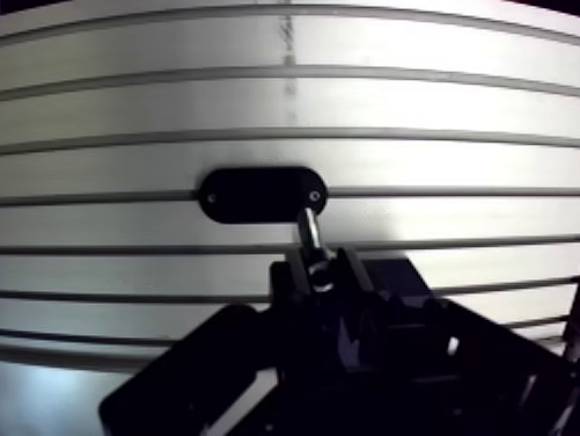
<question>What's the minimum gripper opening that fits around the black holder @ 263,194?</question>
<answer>46 mm</answer>
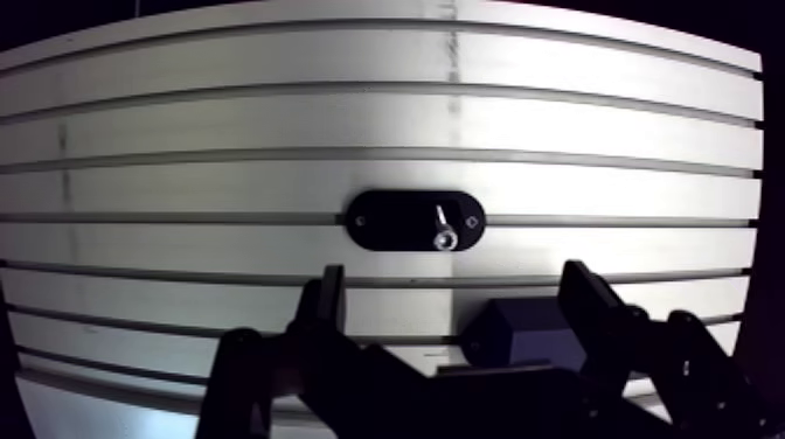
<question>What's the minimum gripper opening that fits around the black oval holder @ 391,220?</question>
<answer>45 mm</answer>
